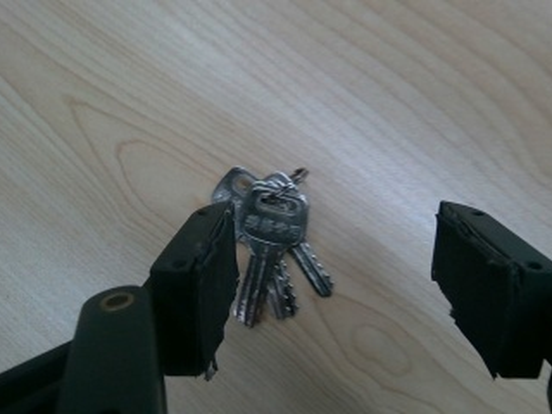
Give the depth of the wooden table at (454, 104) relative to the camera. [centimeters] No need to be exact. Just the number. 15
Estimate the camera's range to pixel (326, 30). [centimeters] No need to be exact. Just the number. 16
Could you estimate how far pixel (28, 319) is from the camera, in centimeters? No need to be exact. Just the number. 15
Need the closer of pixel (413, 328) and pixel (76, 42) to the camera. pixel (413, 328)
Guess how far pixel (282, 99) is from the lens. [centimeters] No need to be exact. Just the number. 15
